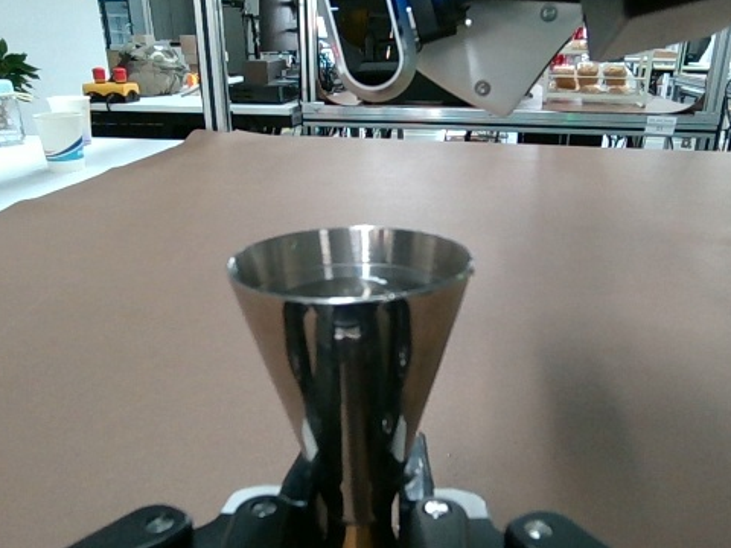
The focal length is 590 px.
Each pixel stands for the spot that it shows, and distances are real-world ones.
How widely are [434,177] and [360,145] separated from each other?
281mm

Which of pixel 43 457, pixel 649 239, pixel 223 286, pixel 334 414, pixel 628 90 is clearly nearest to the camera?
pixel 334 414

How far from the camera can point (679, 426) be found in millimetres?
302

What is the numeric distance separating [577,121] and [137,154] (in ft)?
3.813

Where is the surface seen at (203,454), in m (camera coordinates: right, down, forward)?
(-0.078, 0.087, 0.292)

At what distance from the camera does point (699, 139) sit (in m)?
1.618

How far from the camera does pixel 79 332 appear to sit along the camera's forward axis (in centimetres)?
41.3

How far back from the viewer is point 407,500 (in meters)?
0.128

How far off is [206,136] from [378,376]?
116.1 cm

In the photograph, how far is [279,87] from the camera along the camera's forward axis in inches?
72.08

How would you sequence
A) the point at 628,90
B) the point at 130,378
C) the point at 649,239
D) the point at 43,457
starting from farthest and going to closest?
the point at 628,90
the point at 649,239
the point at 130,378
the point at 43,457

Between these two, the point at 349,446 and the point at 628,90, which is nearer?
the point at 349,446

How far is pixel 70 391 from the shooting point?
34.7cm

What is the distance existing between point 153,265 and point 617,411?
39.6 cm

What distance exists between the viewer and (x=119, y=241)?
1.943 ft

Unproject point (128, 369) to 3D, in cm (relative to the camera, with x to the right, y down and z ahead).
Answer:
(-14.4, 5.8, 36.9)

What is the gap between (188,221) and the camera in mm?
651

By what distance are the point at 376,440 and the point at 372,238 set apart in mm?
50

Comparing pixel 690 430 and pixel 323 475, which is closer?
pixel 323 475

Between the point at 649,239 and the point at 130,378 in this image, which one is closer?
the point at 130,378

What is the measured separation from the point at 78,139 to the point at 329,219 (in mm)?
533

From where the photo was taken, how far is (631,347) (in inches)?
15.01

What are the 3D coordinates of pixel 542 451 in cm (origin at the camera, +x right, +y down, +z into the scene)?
(8.8, 8.8, 28.7)
